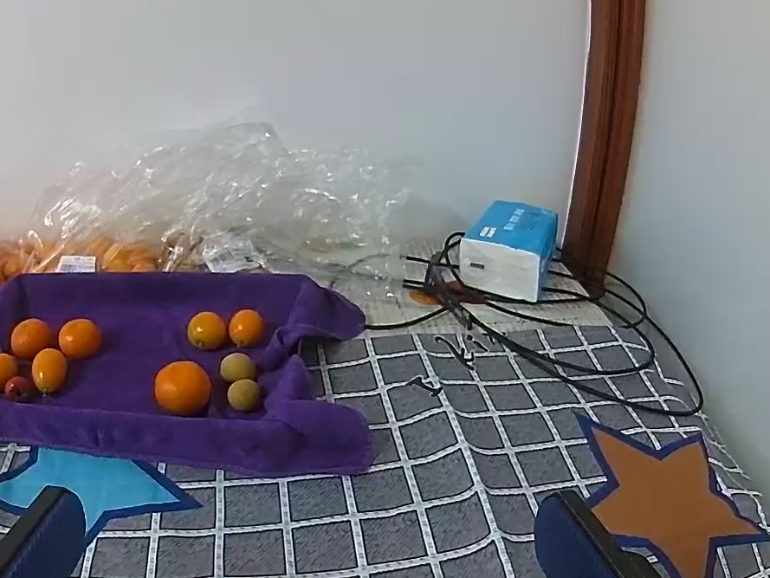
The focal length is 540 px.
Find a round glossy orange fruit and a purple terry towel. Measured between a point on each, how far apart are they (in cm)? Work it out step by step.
Round glossy orange fruit: pixel (181, 385), depth ≈ 38.2 cm
Purple terry towel: pixel (268, 447), depth ≈ 34.7 cm
Difference in the image plane ≈ 7.6 cm
Depth difference = 38.2 − 34.7 = 3.5 cm
Total distance = √(difference in the image plane² + depth difference²) = √(7.6² + 3.5²) = 8.4 cm
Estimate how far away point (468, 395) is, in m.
0.408
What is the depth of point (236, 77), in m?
0.555
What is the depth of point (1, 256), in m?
0.566
